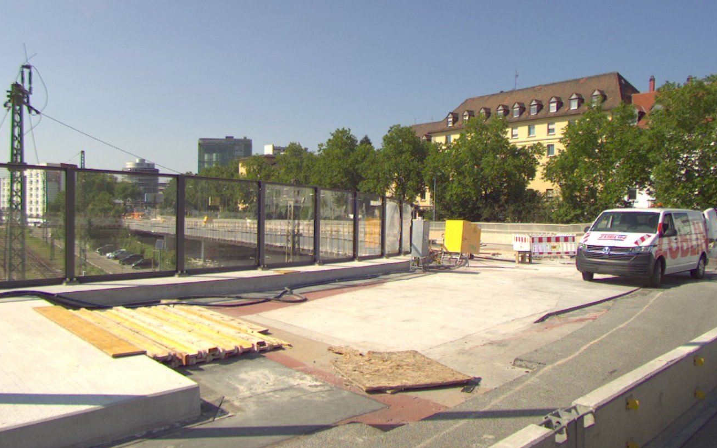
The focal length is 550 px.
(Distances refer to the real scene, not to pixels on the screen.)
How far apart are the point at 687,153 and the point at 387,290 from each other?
6424 cm

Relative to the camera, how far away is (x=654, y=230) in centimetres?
1456

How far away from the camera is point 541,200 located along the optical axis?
74128 mm

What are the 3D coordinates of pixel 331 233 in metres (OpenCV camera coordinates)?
(-2.12, 0.68, 41.36)

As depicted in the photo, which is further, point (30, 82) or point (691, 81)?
point (691, 81)

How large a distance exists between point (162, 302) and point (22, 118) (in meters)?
13.2

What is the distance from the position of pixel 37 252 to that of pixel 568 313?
8921 millimetres

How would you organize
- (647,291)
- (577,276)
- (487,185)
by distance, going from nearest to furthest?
(647,291), (577,276), (487,185)

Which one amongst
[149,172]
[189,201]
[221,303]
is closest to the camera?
[221,303]

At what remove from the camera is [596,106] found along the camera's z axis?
69.8 meters

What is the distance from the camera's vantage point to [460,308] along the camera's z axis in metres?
9.57

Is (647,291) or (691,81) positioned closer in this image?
(647,291)

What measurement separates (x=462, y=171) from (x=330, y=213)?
65.4ft

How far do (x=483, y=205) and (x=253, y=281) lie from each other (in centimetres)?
6738

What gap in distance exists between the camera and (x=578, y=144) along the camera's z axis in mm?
67888

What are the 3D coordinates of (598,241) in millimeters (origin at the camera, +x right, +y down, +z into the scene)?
(6127, 421, 14888)

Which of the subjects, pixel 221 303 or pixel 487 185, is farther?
pixel 487 185

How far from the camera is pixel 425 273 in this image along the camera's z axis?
48.7ft

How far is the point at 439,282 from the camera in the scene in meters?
12.9

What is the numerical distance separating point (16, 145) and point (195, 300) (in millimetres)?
13019

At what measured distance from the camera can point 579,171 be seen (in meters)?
65.0

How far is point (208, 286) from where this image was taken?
31.2 ft

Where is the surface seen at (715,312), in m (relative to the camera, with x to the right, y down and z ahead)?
(5.77, 1.38, 9.65)
